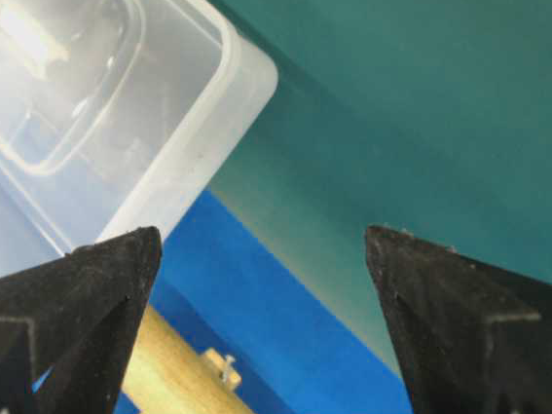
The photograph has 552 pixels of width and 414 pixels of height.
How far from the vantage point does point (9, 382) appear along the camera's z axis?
0.086 metres

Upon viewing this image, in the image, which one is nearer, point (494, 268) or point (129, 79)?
point (494, 268)

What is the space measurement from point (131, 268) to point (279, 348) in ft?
0.867

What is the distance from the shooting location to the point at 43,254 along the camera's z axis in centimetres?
38.4

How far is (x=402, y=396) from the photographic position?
0.380 meters

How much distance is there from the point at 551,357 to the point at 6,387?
0.235 feet

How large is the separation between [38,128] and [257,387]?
0.214 metres

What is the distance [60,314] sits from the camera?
4.06 inches

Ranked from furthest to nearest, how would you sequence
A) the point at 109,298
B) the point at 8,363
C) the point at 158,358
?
the point at 158,358 > the point at 109,298 > the point at 8,363

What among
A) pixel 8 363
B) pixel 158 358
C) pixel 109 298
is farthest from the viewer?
pixel 158 358

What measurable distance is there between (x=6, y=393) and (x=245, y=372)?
11.94 inches

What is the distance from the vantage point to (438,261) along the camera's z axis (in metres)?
0.120

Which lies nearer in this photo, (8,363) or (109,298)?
(8,363)

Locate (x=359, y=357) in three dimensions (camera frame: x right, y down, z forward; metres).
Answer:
(0.052, 0.093, 0.391)

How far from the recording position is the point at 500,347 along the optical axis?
0.091 m

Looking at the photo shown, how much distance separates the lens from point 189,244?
0.425 metres

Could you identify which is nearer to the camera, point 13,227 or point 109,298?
point 109,298

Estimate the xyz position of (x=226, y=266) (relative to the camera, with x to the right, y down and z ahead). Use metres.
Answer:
(-0.033, 0.039, 0.419)

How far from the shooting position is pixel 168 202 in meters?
0.297

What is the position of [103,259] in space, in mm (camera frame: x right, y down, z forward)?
(-34, 10, 125)

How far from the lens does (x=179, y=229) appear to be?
0.430 meters

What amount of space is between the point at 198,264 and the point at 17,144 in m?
0.141
